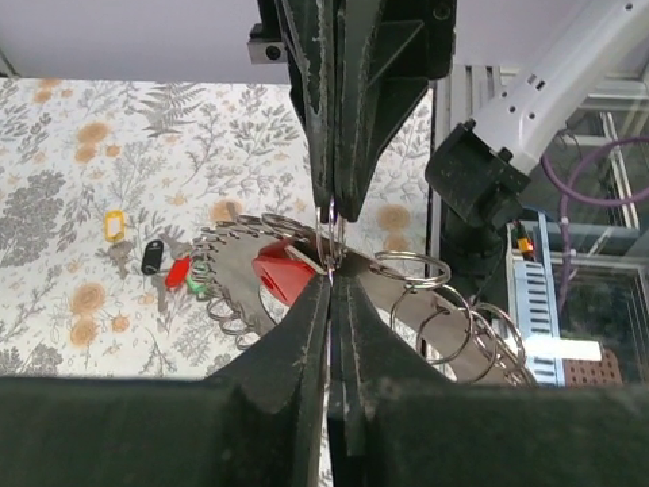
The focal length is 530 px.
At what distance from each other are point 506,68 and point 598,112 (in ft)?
0.472

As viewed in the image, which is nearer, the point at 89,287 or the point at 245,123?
the point at 89,287

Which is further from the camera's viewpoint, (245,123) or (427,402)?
(245,123)

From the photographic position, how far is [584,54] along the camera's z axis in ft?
1.372

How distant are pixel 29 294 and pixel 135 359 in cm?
16.5

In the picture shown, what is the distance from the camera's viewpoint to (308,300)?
0.120 meters

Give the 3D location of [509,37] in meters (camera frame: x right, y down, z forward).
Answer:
(0.261, -0.292, 0.722)

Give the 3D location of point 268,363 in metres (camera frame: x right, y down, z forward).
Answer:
(-0.009, 0.019, 0.086)

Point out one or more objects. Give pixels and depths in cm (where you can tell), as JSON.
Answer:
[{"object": "keyring", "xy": [453, 313]}, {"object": "red key", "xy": [283, 273]}, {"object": "yellow tag", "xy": [114, 225], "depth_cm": 65.0}]

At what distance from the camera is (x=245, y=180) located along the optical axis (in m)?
0.673

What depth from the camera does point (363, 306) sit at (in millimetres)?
117

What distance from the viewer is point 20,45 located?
854mm

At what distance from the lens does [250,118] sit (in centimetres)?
74.1

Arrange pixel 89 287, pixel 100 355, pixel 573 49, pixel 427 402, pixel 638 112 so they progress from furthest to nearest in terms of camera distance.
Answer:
pixel 638 112 > pixel 89 287 > pixel 100 355 > pixel 573 49 > pixel 427 402

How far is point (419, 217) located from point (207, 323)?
0.876ft

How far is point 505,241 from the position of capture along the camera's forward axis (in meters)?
0.564

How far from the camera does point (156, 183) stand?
2.246 ft

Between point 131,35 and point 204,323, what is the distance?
0.508 metres
